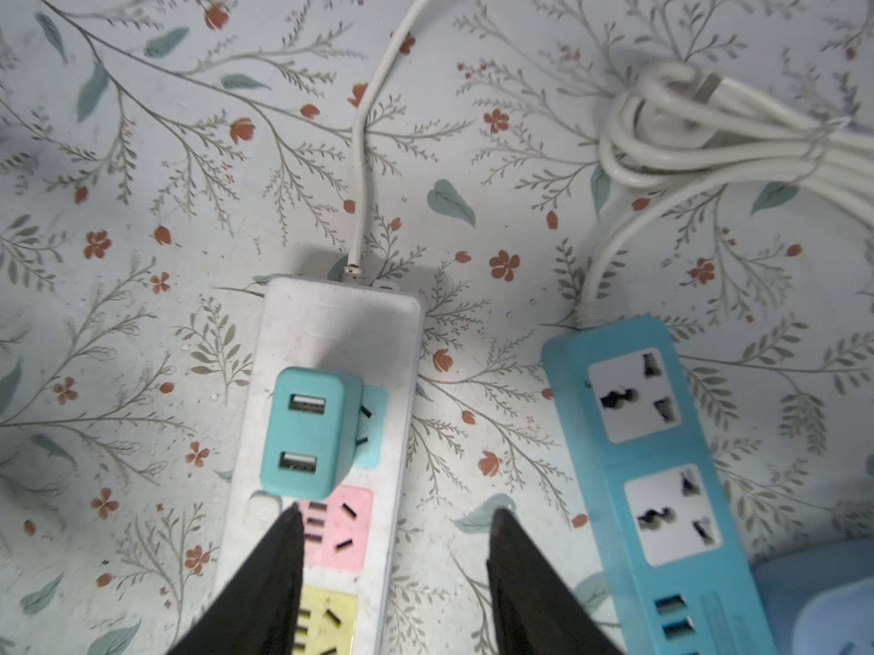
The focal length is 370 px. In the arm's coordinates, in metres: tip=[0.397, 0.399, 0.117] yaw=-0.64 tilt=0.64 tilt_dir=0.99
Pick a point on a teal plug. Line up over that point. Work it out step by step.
Teal plug: at (316, 405)
Going straight down, the gripper lands at: (400, 467)
Offset right in the picture ≈ -0.028 m
Offset up in the picture ≈ 0.028 m
Picture right, in the arm's axes = (cos(yaw), sin(yaw)) = (cos(-0.64), sin(-0.64)) = (0.802, -0.597)
Picture up, in the arm's axes = (-sin(yaw), cos(yaw)) = (0.597, 0.802)
Move = offset right × picture right + offset up × picture up = -0.028 × (0.802, -0.597) + 0.028 × (0.597, 0.802) = (-0.006, 0.039) m
Target = tip + move = (0.397, 0.399) + (-0.006, 0.039) = (0.391, 0.438) m
Distance to move = √((-0.006)² + 0.039²) = 0.039 m
Lined up before moving (within 0.02 m)? 0.039 ≥ 0.02, so no
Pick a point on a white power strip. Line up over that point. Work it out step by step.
White power strip: at (330, 326)
Going straight down, the gripper lands at: (400, 467)
Offset right in the picture ≈ -0.033 m
Offset up in the picture ≈ 0.061 m
Picture right, in the arm's axes = (cos(yaw), sin(yaw)) = (cos(-0.64), sin(-0.64)) = (0.802, -0.597)
Picture up, in the arm's axes = (-sin(yaw), cos(yaw)) = (0.597, 0.802)
Move = offset right × picture right + offset up × picture up = -0.033 × (0.802, -0.597) + 0.061 × (0.597, 0.802) = (0.010, 0.069) m
Target = tip + move = (0.397, 0.399) + (0.010, 0.069) = (0.407, 0.468) m
Distance to move = √(0.010² + 0.069²) = 0.070 m
Lined up before moving (within 0.02 m)? 0.070 ≥ 0.02, so no
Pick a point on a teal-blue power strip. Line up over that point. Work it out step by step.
Teal-blue power strip: at (687, 603)
Going straight down, the gripper lands at: (400, 467)
Offset right in the picture ≈ 0.122 m
Offset up in the picture ≈ -0.051 m
Picture right, in the arm's axes = (cos(yaw), sin(yaw)) = (cos(-0.64), sin(-0.64)) = (0.802, -0.597)
Picture up, in the arm's axes = (-sin(yaw), cos(yaw)) = (0.597, 0.802)
Move = offset right × picture right + offset up × picture up = 0.122 × (0.802, -0.597) + (-0.051) × (0.597, 0.802) = (0.067, -0.114) m
Target = tip + move = (0.397, 0.399) + (0.067, -0.114) = (0.464, 0.285) m
Distance to move = √(0.067² + (-0.114)²) = 0.132 m
Lined up before moving (within 0.02 m)? 0.132 ≥ 0.02, so no
